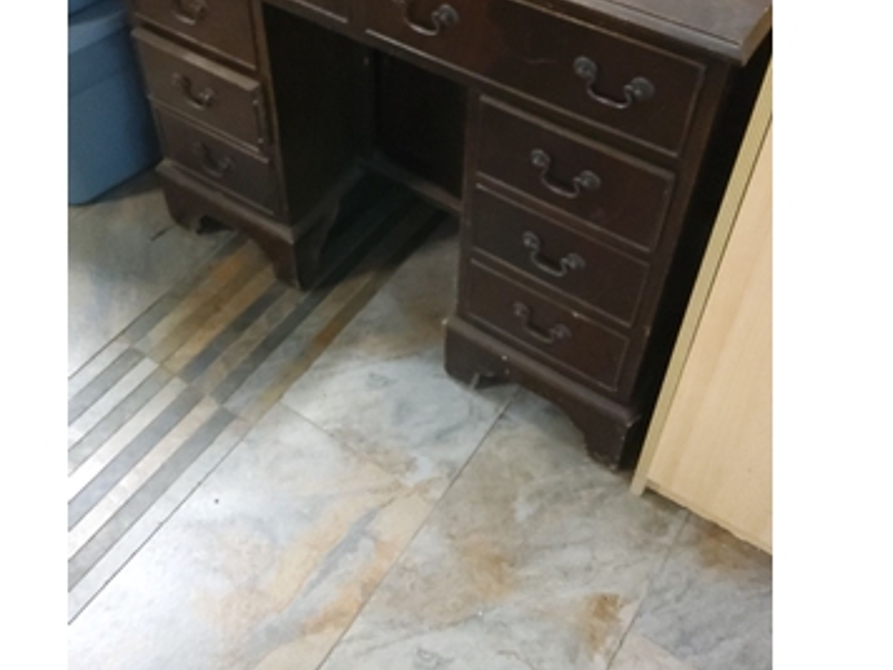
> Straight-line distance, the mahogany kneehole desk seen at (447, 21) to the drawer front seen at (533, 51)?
0.4 feet
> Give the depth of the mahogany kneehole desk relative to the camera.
5.0 feet
